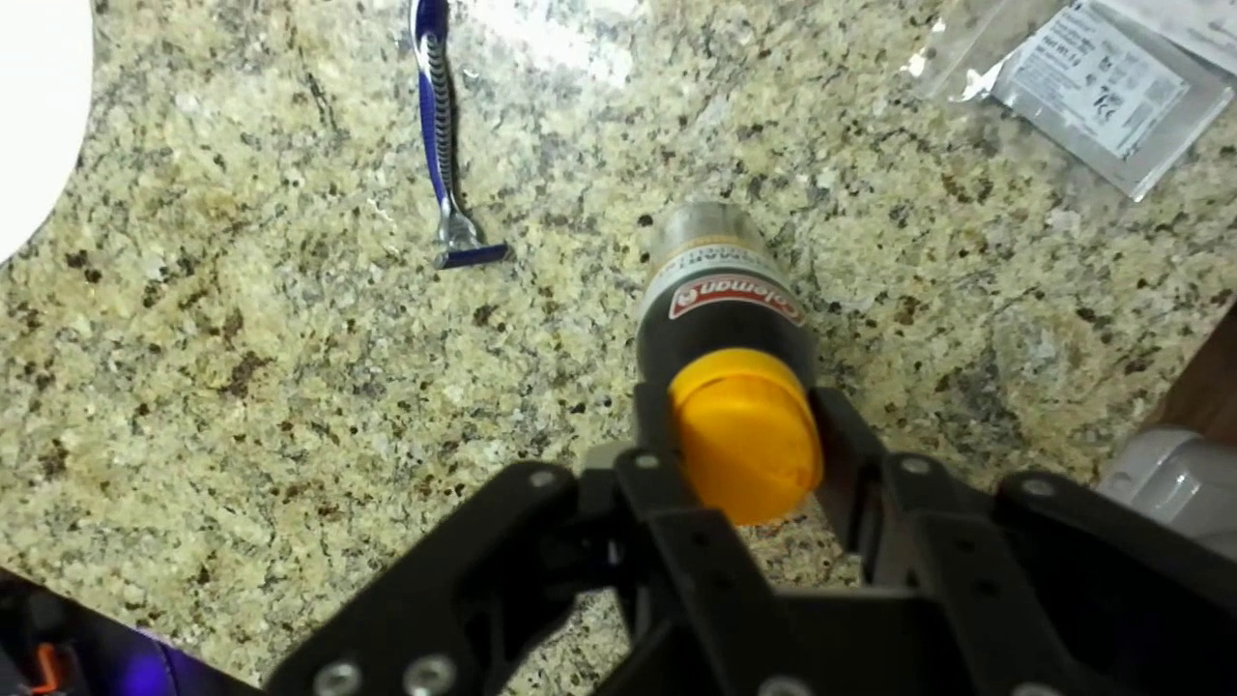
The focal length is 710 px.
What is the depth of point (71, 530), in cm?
40.7
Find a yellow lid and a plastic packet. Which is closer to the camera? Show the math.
Yellow lid: pixel (754, 460), depth ≈ 15.0 cm
Plastic packet: pixel (1084, 73), depth ≈ 29.7 cm
Compare the depths: 15.0 < 29.7
Closer to the camera: yellow lid
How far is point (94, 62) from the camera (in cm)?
33.6
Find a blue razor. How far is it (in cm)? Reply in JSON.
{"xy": [466, 252], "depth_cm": 31.6}
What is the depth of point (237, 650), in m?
0.417
